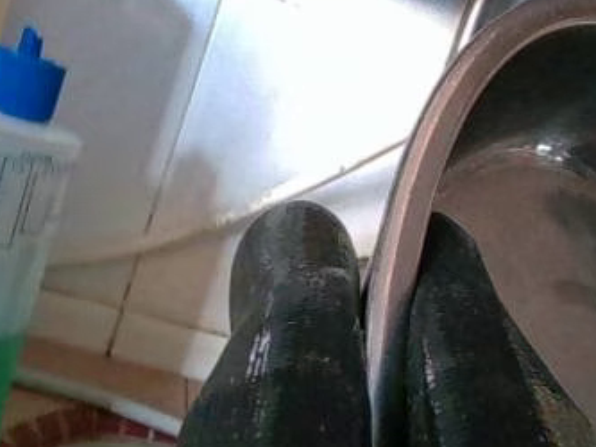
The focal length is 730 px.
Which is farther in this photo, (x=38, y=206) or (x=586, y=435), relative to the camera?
(x=38, y=206)

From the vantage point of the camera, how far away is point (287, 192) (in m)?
0.46

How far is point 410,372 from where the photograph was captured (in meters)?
0.07

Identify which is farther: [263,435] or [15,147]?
[15,147]

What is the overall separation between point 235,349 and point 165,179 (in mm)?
416

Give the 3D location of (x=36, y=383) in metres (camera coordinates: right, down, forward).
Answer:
(-0.152, 0.093, 0.422)

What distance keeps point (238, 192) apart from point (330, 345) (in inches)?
16.60

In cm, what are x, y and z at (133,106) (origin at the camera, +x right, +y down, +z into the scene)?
(-10.6, -7.5, 46.2)

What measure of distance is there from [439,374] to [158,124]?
419mm

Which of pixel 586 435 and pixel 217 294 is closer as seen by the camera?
pixel 586 435

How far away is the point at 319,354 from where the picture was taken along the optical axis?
6.6 cm

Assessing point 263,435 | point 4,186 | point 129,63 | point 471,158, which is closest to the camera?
point 263,435

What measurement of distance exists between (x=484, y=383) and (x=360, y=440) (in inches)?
0.54

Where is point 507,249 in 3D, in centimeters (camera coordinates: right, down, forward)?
(4.8, 0.6, 16.5)

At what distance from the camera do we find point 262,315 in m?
0.07

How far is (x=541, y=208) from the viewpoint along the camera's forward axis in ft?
0.57

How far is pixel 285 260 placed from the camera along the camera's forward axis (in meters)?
0.08

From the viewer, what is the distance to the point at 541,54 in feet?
0.46

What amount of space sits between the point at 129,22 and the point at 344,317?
0.42 meters

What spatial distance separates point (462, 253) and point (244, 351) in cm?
3.2

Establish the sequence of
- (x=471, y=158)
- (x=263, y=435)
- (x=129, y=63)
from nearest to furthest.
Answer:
(x=263, y=435) < (x=471, y=158) < (x=129, y=63)

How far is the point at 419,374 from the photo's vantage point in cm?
7.0

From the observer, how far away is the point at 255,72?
18.55 inches
